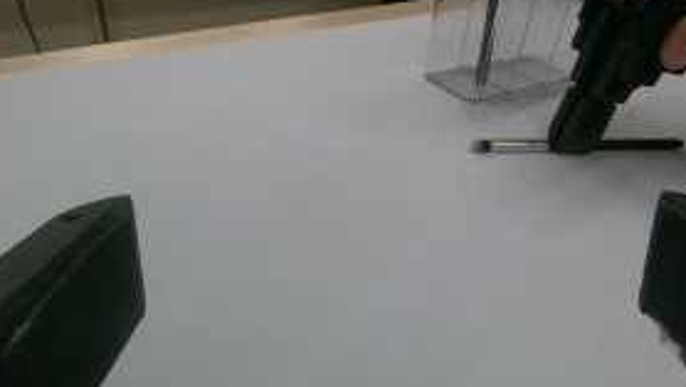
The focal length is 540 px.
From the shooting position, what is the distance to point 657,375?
210 millimetres

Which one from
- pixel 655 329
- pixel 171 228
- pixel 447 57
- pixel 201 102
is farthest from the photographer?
pixel 447 57

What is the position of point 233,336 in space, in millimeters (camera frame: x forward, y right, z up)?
(210, -43, -56)

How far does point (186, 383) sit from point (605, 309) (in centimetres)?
17.9

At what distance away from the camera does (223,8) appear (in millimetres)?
1617

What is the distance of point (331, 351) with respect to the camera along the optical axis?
0.208m

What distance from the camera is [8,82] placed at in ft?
1.222

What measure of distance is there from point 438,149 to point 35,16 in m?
1.360

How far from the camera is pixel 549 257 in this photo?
26.2 cm

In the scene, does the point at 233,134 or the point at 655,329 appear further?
the point at 233,134

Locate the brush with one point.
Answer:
(514,146)

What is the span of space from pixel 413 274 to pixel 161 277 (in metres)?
0.112

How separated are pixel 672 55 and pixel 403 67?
0.211 metres

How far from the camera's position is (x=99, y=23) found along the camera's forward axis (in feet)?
4.704

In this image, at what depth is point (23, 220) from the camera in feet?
0.840

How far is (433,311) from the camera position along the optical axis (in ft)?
0.751

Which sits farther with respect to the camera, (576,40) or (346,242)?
(576,40)

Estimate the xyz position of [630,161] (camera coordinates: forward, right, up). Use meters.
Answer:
(0.348, 0.187, 0.021)
